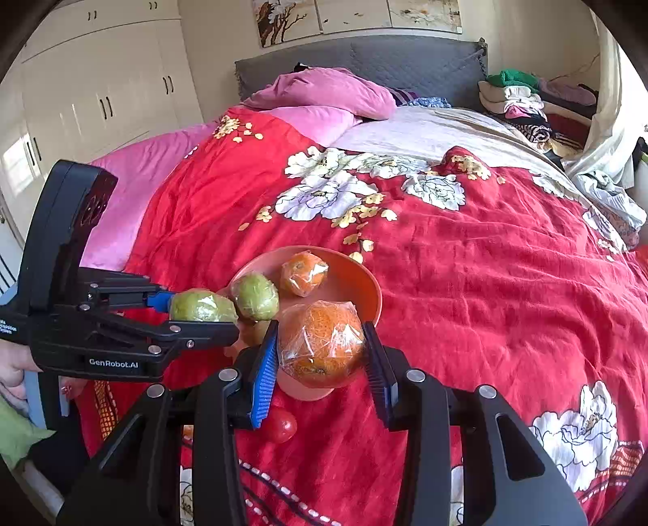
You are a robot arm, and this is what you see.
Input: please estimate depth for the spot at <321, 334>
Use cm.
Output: 9.5 cm, roughly.
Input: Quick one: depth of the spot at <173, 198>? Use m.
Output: Estimated at 0.367 m.
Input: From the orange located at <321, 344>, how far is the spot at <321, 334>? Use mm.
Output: That's roughly 4 mm.
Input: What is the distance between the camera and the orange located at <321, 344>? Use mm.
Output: About 93 mm.
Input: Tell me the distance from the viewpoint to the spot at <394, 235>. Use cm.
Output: Depth: 27.4 cm.
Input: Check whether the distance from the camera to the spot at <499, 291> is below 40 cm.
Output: Yes
